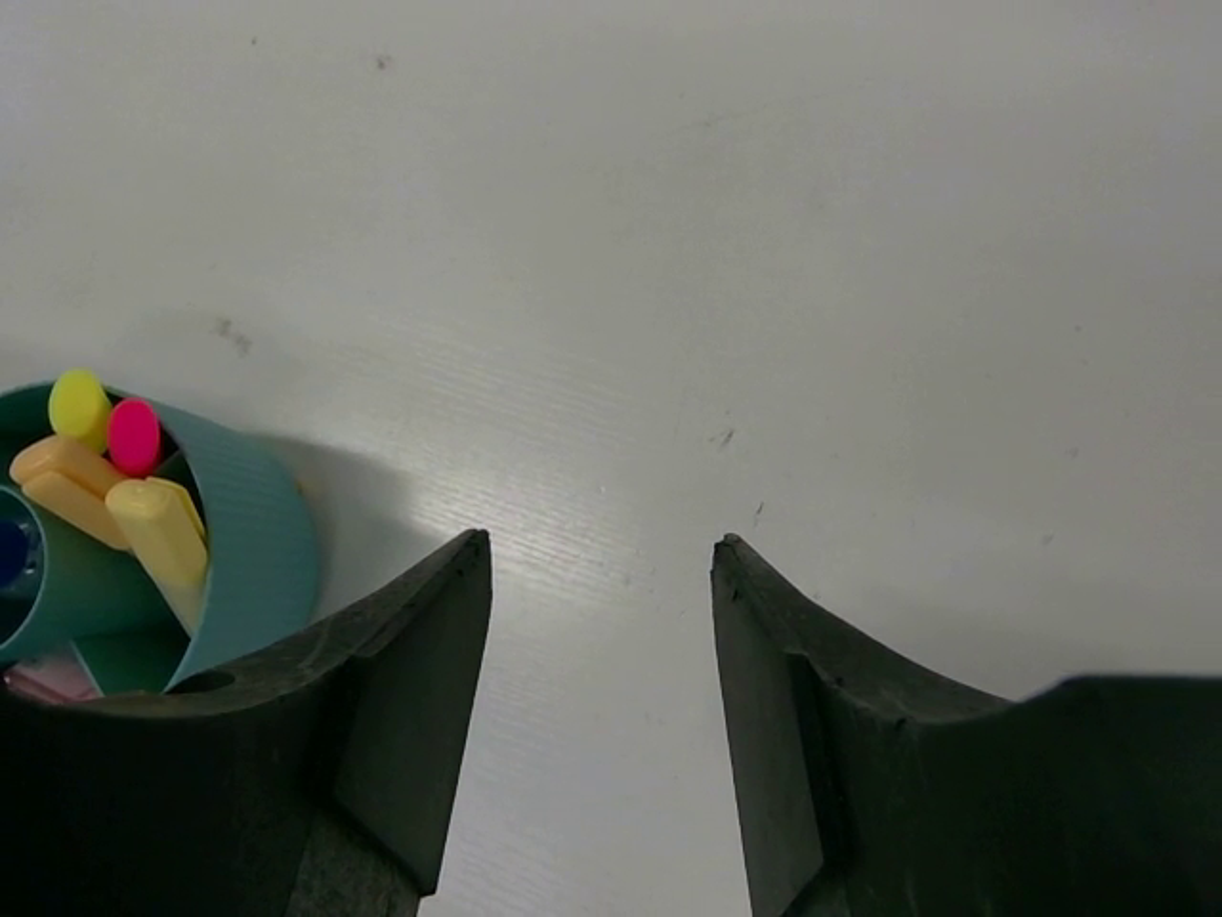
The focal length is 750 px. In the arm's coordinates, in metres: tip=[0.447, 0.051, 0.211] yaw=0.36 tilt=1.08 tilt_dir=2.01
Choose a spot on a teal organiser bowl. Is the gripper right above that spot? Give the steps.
Teal organiser bowl: at (260, 591)
Going straight down, the gripper lands at: (679, 584)
Gap right in the picture ≈ -0.162 m
Gap up in the picture ≈ -0.005 m
Picture right, in the arm's axes = (cos(yaw), sin(yaw)) = (cos(0.36), sin(0.36)) = (0.936, 0.352)
Picture up, in the arm's axes = (-sin(yaw), cos(yaw)) = (-0.352, 0.936)
Move = gap right * picture right + gap up * picture up = -0.162 * (0.936, 0.352) + (-0.005) * (-0.352, 0.936) = (-0.150, -0.062) m
Target = tip + move = (0.447, 0.051) + (-0.150, -0.062) = (0.297, -0.011) m
Distance to move = sqrt((-0.150)^2 + (-0.062)^2) = 0.162 m
Lined up (within 0.02 m)? 0.162 >= 0.02, so no
